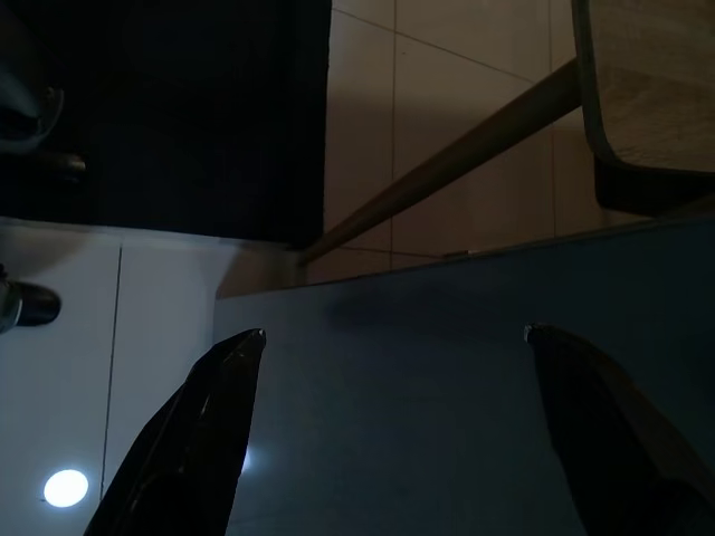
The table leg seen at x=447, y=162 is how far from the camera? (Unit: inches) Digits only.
22.8
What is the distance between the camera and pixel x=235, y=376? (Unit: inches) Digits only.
3.6
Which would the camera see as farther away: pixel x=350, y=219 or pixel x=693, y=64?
pixel x=350, y=219
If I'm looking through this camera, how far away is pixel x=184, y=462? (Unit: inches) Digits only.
2.6
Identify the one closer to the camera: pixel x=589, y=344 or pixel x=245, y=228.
pixel x=589, y=344
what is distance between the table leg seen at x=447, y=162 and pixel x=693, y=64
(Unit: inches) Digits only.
10.4
